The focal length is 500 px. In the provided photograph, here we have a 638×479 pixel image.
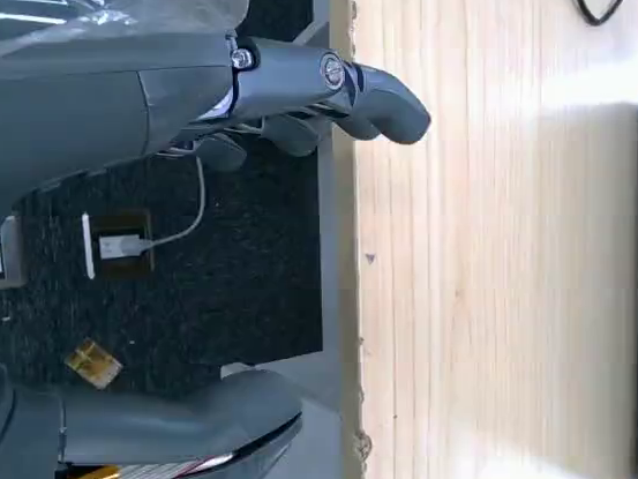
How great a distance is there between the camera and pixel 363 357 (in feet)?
0.767

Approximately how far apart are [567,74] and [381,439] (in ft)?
0.917

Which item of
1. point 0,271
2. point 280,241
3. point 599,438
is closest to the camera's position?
point 599,438

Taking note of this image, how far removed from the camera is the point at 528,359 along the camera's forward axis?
32.3 cm

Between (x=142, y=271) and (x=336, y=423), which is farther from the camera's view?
(x=142, y=271)

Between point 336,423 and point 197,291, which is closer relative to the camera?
point 336,423

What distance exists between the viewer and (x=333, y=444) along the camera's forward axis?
25.9cm

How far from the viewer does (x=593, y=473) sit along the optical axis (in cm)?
38.1

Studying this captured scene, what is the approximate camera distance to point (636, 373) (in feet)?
1.405

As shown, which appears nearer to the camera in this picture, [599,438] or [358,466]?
[358,466]

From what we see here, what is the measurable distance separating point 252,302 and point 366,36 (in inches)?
33.11

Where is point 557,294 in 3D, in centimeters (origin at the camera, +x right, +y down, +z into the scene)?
(16.6, 3.9, 34.5)

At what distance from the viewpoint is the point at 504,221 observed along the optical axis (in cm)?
30.6

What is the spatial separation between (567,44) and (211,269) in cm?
75.4

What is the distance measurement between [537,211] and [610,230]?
0.364ft

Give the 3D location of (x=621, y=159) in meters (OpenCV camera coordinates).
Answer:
(0.245, -0.064, 0.406)

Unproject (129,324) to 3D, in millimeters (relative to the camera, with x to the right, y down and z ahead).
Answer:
(-338, 153, 868)

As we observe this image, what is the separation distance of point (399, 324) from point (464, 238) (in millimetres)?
69

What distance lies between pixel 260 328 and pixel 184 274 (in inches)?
8.33

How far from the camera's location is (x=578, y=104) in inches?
14.20

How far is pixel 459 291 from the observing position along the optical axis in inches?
10.99

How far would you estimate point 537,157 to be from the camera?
0.329 m

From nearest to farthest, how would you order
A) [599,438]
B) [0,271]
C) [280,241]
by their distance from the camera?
[599,438]
[0,271]
[280,241]
